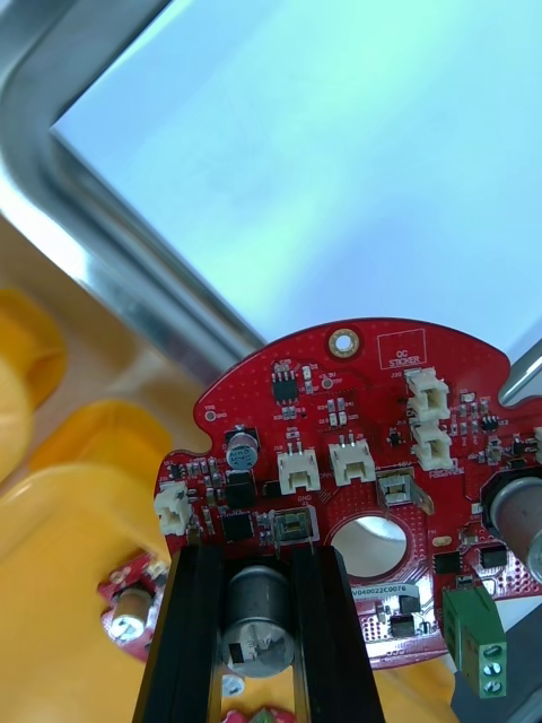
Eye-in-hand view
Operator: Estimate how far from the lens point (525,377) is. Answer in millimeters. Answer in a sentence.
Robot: In this image, the depth of point (525,377) is roughly 216 mm.
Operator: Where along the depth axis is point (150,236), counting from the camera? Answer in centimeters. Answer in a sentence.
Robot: In this image, the depth of point (150,236) is roughly 17.5 cm.
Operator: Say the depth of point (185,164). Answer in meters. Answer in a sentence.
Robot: The estimated depth of point (185,164) from the camera is 0.170 m.
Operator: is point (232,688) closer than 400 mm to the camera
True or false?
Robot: True.
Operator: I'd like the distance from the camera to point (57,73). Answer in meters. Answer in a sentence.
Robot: From where the picture was taken, point (57,73) is about 0.147 m away.
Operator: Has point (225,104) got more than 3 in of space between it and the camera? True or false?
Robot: True.
